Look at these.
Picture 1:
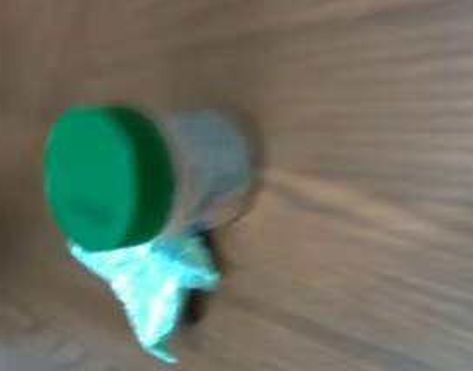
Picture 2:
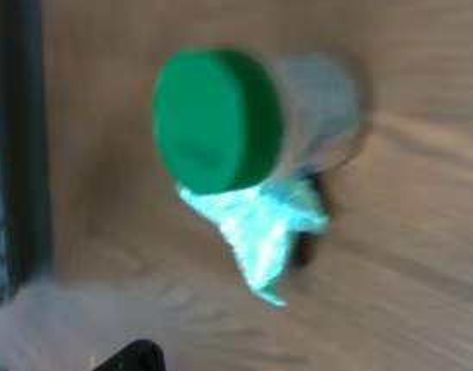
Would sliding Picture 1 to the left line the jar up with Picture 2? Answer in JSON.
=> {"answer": "no"}
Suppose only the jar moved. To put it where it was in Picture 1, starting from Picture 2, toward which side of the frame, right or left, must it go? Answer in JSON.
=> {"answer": "left"}
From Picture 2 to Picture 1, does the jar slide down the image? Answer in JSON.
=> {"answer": "yes"}
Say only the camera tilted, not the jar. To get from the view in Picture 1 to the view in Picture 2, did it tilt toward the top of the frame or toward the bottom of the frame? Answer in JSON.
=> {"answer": "toward the bottom of the frame"}
